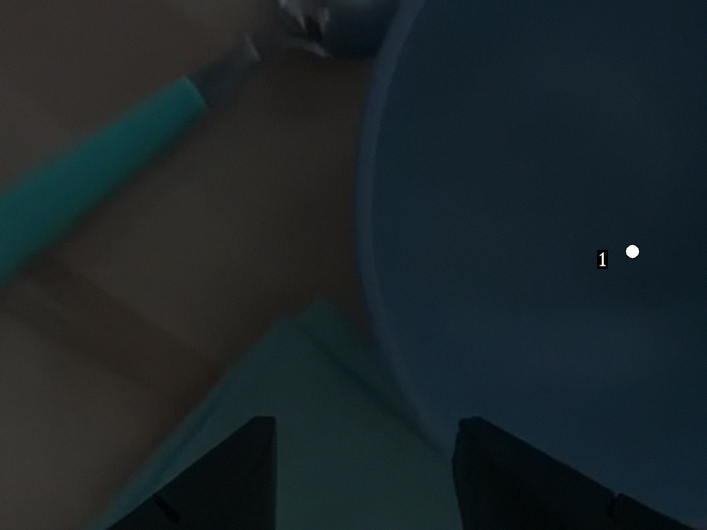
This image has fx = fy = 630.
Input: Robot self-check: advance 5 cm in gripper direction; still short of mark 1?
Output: Yes
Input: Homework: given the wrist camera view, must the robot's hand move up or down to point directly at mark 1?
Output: Up
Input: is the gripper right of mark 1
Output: No
